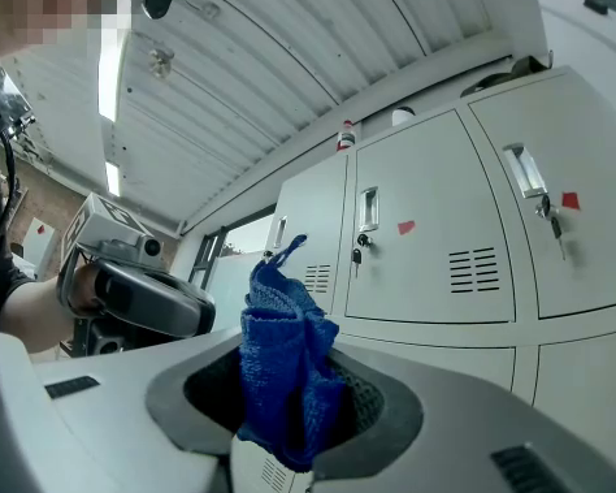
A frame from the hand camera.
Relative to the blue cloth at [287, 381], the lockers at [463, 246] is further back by 0.18 m.
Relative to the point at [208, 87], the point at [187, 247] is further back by 2.30 m.
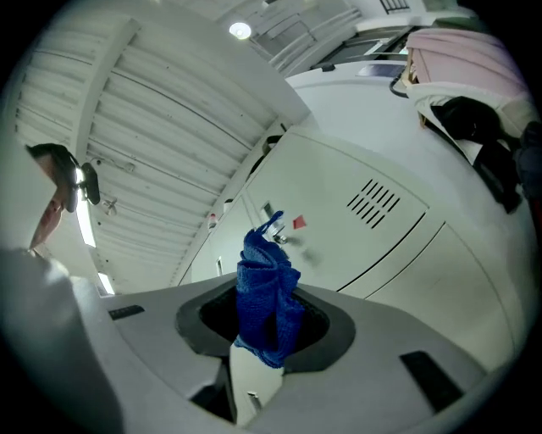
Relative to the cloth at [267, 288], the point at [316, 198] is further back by 0.19 m.
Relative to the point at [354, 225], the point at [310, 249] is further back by 0.04 m.
